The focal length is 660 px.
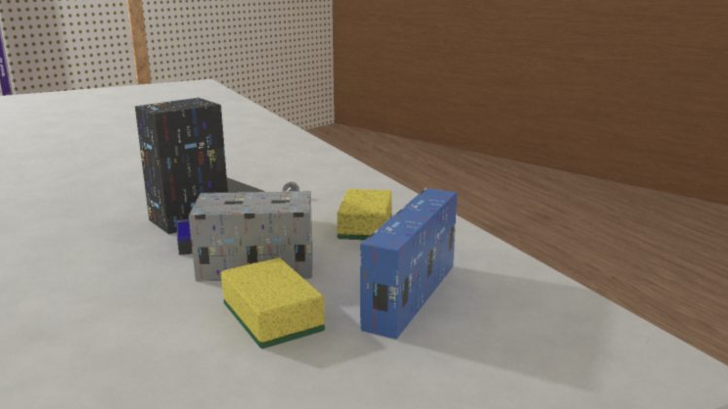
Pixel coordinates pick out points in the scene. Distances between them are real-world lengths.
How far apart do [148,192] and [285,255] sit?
10.26 inches

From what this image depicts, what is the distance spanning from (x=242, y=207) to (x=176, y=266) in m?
0.115

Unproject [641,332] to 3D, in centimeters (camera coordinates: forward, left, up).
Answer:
(61.5, -25.6, -11.8)

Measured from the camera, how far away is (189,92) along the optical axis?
1.786m

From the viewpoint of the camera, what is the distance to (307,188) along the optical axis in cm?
101.0

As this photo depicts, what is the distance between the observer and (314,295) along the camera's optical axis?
603mm

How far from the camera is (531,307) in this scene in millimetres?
658

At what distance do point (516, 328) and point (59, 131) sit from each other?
1114mm

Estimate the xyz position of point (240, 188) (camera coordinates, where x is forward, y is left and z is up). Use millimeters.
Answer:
(984, 186, 24)

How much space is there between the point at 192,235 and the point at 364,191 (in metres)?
0.271

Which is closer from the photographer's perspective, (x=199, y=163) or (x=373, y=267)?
(x=373, y=267)

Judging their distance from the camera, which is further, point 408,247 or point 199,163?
point 199,163

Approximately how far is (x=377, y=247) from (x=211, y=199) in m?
0.241

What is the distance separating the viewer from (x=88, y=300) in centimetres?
66.7

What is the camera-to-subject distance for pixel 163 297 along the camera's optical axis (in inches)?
26.54

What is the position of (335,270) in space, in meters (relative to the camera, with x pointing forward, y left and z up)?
(0.737, 0.033, -0.074)

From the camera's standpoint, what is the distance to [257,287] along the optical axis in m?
0.618

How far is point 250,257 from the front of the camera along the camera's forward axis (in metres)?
0.704

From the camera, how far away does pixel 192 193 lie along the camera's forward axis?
84.1 cm

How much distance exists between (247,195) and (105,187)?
15.18 inches
